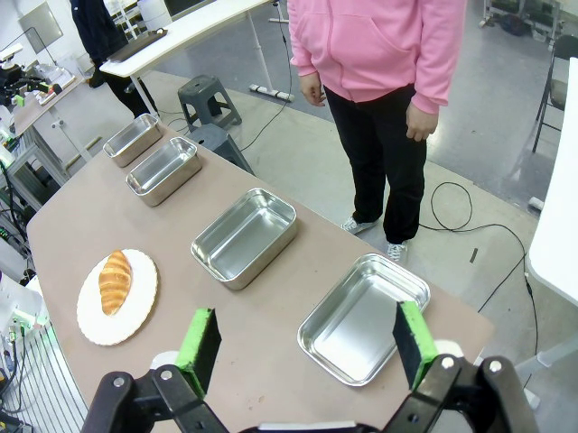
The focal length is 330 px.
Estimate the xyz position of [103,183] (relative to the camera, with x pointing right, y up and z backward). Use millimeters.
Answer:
(-563, 123, -867)

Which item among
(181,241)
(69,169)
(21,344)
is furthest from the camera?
(69,169)

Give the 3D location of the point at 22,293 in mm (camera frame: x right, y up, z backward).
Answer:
(-848, -221, -763)

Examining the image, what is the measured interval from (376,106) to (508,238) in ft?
3.616

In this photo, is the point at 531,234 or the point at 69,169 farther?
the point at 69,169

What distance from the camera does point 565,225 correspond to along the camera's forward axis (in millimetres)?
475

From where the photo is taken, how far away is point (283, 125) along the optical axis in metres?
2.359

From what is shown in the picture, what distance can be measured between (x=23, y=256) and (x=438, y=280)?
9.685 feet

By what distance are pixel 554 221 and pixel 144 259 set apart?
0.847 metres

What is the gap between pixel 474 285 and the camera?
1316mm

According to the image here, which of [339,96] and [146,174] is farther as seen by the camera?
[339,96]

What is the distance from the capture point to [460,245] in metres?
1.447

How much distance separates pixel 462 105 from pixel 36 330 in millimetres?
2711

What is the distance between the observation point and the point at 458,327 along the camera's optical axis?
0.436 metres

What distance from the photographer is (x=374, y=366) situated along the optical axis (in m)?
0.428

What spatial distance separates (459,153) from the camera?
178.0cm

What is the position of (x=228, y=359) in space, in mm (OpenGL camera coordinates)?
(-100, -221, -491)

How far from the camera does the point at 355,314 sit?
49.1 cm

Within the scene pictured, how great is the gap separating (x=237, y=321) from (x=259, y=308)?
4.3cm

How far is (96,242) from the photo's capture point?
28.66 inches

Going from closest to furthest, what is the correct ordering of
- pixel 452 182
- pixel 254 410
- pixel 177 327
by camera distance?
pixel 254 410 → pixel 177 327 → pixel 452 182

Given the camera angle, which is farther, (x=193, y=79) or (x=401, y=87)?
(x=193, y=79)

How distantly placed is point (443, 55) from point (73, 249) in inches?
40.49
